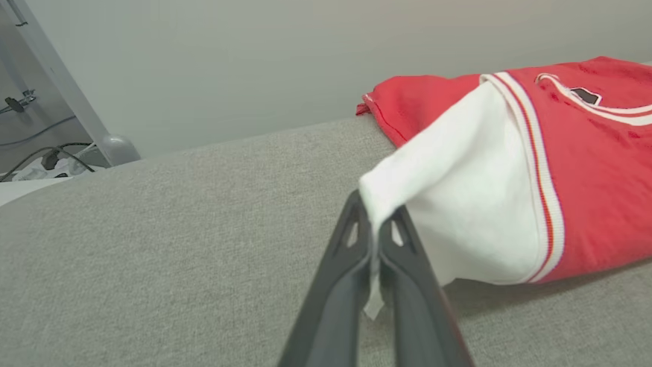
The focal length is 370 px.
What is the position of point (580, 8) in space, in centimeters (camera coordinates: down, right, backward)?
(-25.9, 37.4, -49.1)

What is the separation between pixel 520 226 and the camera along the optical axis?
14.6cm

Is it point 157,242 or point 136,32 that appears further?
point 136,32

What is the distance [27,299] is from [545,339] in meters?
0.299

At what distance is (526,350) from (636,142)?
0.165 meters

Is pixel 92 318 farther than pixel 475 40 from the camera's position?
No

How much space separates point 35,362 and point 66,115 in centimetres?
120.0

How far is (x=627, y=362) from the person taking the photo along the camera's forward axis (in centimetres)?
15.2

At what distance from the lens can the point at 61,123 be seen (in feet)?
3.725

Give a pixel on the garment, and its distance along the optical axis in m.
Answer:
[629,165], 0.208 m

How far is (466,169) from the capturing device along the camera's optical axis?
0.437 ft

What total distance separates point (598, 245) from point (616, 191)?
0.159 feet

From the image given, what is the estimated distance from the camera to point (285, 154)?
30.6 cm

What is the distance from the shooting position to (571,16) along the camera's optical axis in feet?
1.632

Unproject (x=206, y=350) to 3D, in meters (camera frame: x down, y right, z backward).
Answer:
(0.085, -0.061, -0.191)

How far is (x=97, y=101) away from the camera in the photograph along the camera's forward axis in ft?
1.755

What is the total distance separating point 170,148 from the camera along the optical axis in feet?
1.972

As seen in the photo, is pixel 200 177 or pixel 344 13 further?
pixel 344 13
